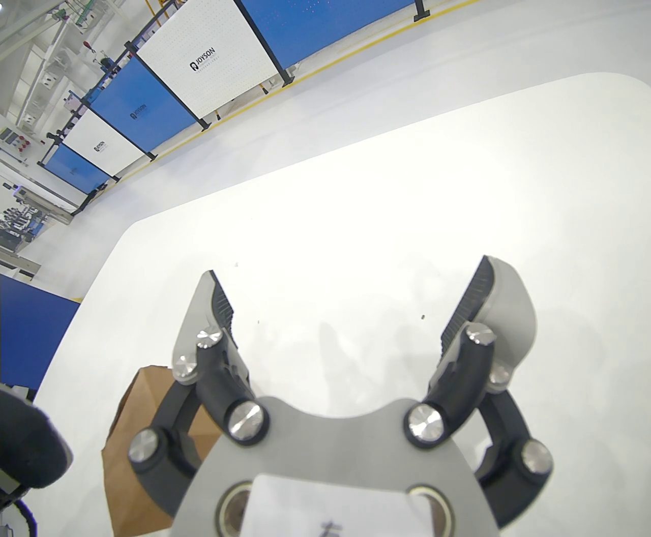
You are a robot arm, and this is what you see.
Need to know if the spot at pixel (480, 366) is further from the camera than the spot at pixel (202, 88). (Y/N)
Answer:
N
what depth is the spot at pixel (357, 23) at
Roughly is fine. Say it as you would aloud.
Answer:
Two hundred thirty-six centimetres
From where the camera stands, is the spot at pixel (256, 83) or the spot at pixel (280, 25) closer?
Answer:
The spot at pixel (280, 25)
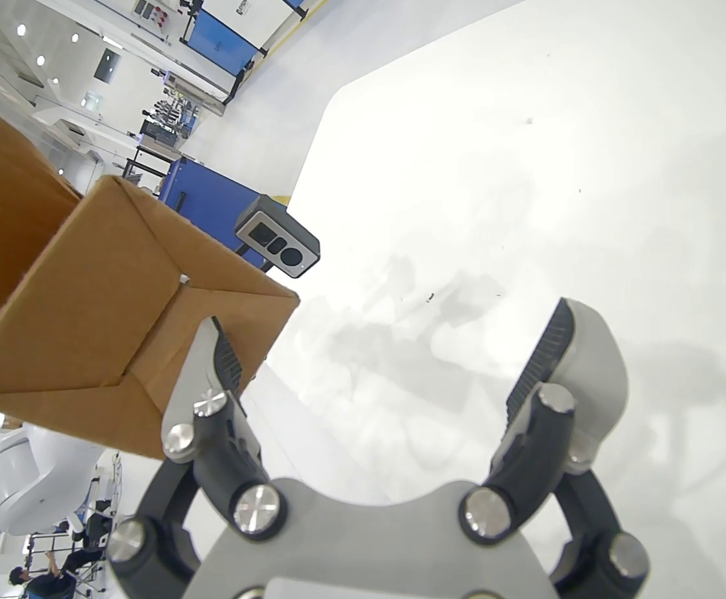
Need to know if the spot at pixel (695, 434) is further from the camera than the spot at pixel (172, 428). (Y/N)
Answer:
Y
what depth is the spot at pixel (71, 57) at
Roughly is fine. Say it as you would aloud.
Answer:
Four hundred fifty-eight centimetres
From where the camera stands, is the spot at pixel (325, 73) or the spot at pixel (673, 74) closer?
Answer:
The spot at pixel (673, 74)
